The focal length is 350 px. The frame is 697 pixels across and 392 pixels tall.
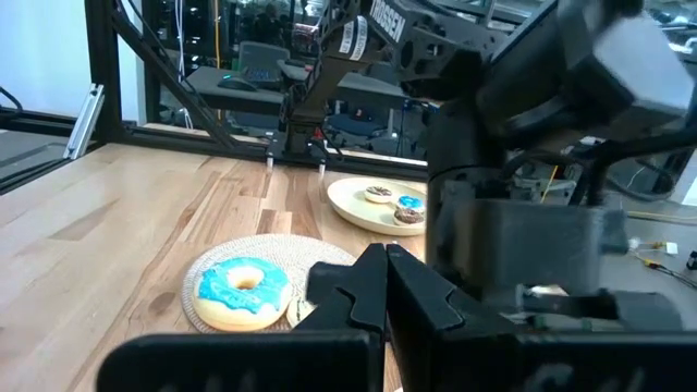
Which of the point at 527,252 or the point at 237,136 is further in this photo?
the point at 237,136

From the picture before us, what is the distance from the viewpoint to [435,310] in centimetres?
6.5

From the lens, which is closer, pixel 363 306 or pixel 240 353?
pixel 240 353

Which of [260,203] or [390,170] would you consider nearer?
[260,203]

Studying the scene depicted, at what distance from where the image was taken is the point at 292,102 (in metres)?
0.663

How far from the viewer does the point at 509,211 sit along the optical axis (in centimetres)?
14.1

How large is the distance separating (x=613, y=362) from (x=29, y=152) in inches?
30.89

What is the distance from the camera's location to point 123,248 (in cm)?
38.9

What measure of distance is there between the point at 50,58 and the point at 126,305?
9.972 feet

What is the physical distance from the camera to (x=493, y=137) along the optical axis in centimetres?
18.8

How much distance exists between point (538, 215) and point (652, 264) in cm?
328.2

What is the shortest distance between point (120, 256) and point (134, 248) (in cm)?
1.8

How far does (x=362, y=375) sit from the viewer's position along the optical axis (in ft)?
0.117

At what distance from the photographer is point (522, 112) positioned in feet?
0.565

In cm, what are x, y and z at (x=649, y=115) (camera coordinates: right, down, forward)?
(12.3, -3.4, 14.6)

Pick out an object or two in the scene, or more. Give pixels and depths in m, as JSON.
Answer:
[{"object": "tan plate", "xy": [380, 209], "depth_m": 0.599}]

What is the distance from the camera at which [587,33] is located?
143 mm

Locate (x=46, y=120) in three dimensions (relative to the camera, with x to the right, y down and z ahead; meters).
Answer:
(-0.599, -0.149, 0.681)
